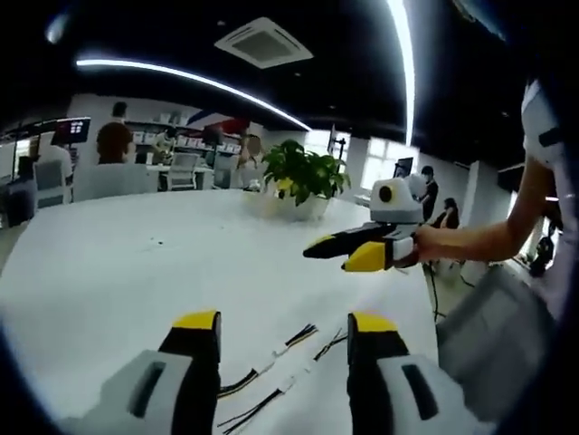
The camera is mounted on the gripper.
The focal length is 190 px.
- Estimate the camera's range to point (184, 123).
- 429.7 centimetres
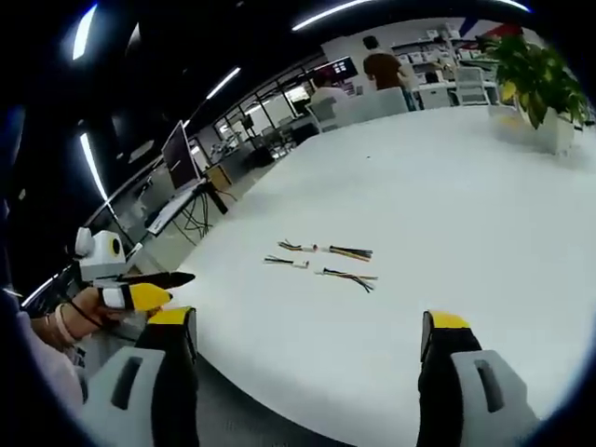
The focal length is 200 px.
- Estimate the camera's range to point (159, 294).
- 14.7 centimetres
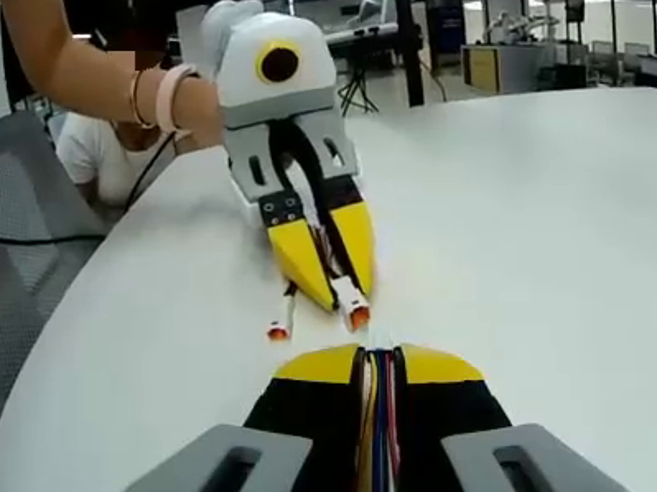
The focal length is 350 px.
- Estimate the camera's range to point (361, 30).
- 48.3 centimetres
